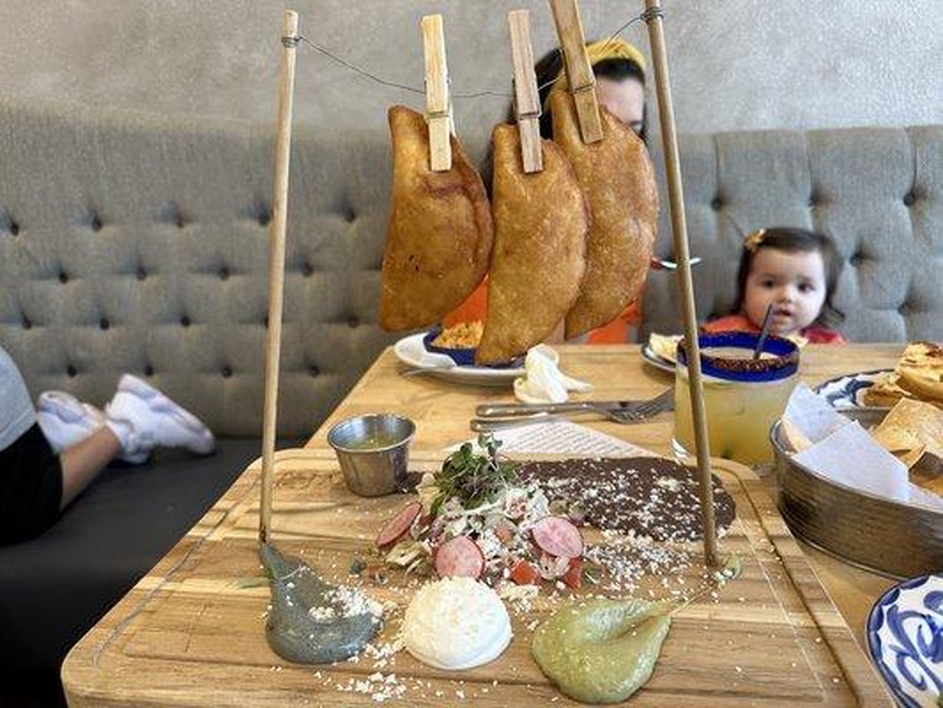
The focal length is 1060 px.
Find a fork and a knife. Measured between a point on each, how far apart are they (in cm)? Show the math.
Fork: pixel (607, 413), depth ≈ 101.3 cm
Knife: pixel (552, 407), depth ≈ 102.7 cm
Difference across the image ≈ 5.1 cm
Depth difference = 102.7 - 101.3 = 1.4 cm
Distance = sqrt(difference across the image^2 + depth difference^2) = sqrt(5.1^2 + 1.4^2) = 5.3 cm
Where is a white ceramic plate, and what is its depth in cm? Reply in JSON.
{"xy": [453, 374], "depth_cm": 111.4}
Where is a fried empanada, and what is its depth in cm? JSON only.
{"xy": [611, 213], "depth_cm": 75.7}
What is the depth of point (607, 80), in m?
1.386
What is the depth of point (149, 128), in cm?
145.3
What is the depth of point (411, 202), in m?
0.744
